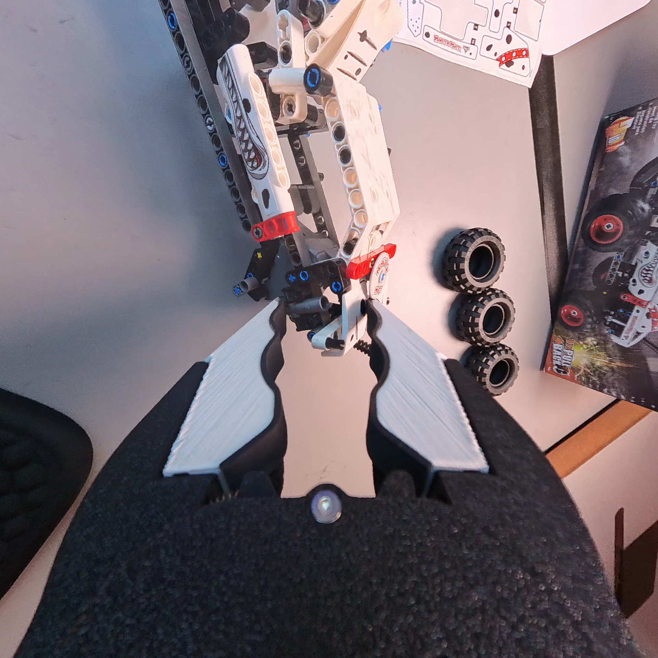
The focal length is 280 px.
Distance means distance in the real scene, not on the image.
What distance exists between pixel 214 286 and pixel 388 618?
0.19 metres

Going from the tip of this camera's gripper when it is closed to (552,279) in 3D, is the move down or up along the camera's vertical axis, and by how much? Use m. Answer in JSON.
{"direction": "up", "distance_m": 0.039}

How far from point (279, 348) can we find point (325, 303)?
0.04 m

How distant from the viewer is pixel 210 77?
0.13 meters

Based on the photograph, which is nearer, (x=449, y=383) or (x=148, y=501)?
(x=148, y=501)

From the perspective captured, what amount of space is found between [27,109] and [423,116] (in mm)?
246

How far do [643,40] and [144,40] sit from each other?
42.9 centimetres

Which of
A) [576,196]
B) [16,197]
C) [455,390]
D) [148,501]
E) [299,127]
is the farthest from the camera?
[576,196]

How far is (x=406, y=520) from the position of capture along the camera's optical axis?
0.05m

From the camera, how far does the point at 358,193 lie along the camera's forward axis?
112 mm

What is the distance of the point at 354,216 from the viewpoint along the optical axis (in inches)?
4.54

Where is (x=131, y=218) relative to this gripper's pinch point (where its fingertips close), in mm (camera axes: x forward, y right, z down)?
(18, -122, -54)

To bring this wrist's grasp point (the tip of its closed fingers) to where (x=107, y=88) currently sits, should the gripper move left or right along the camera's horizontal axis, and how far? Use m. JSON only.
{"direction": "left", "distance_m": 0.123}

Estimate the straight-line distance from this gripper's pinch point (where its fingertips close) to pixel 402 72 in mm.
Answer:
186

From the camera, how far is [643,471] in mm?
404

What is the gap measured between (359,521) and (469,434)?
0.04 m

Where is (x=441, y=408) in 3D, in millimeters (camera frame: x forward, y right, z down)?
(76, 31, 22)

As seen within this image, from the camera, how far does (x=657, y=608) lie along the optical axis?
0.59 meters

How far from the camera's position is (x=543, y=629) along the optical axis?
3.9cm

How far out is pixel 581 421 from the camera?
1.255 feet

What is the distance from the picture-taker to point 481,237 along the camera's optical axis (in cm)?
22.6

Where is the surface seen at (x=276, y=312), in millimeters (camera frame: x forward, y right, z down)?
(120, -23, -7)

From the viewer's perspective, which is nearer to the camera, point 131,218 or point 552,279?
point 131,218

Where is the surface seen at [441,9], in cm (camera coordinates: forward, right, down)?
(19.7, 8.0, -22.8)

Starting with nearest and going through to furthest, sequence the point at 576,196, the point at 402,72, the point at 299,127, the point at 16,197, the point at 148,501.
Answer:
the point at 148,501 → the point at 299,127 → the point at 16,197 → the point at 402,72 → the point at 576,196

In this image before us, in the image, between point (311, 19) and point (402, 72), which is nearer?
point (311, 19)

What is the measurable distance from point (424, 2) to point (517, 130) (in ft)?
0.40
